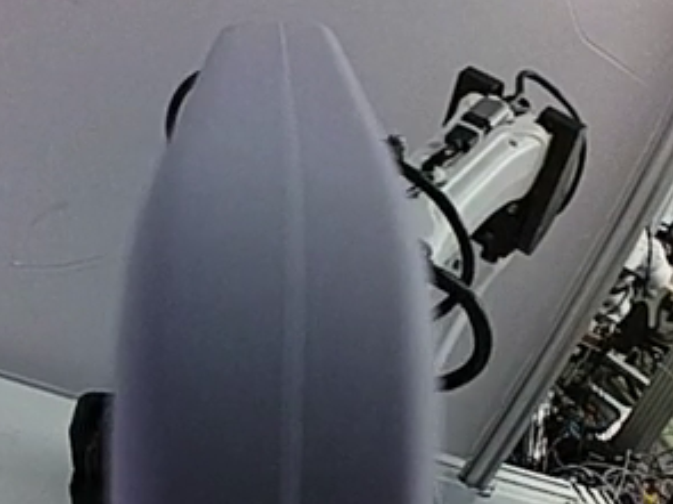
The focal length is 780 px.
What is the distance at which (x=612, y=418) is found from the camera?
10.928 ft

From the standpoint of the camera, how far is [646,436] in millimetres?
3211

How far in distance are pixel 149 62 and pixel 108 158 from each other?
102 millimetres

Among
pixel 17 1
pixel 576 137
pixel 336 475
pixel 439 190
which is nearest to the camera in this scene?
pixel 336 475

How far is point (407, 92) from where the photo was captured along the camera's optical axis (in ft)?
2.505

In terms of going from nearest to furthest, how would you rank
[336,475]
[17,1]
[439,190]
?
[336,475], [439,190], [17,1]

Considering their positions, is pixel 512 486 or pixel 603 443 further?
pixel 603 443

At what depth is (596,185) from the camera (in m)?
0.847

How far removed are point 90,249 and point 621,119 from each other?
58.6cm

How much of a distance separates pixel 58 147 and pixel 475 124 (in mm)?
423

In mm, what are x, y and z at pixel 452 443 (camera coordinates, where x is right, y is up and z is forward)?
(148, -237, 947)

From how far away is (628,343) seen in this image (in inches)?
135.60

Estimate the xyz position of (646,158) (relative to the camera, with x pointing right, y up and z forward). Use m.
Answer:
(0.356, 0.113, 0.844)

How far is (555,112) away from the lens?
0.494 meters

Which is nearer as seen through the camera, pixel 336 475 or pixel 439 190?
pixel 336 475

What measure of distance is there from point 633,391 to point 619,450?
0.357m

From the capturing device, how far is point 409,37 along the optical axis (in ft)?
2.435

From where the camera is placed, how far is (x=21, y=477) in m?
0.621

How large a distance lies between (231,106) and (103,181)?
711 mm

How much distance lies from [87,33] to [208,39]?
113 mm

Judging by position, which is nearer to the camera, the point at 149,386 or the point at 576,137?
the point at 149,386

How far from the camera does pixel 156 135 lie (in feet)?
2.403

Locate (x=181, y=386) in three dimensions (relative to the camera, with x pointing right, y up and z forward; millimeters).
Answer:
(-9, -8, 44)
